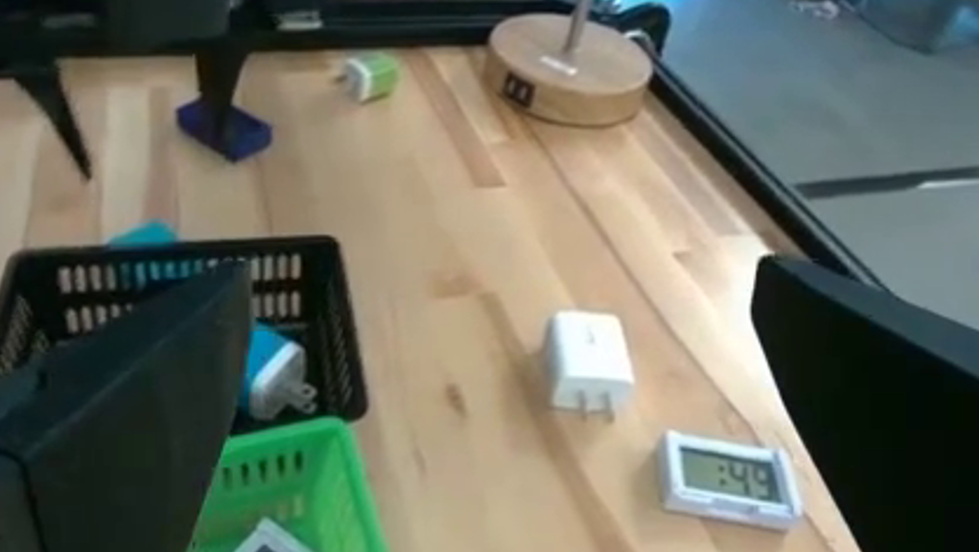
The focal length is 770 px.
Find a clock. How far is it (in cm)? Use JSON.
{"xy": [724, 480], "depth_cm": 35.9}
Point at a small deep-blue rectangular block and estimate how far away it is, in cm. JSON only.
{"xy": [250, 132], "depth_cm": 53.2}
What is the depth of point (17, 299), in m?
0.347
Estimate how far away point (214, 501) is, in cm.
30.1
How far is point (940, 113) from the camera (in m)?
2.636
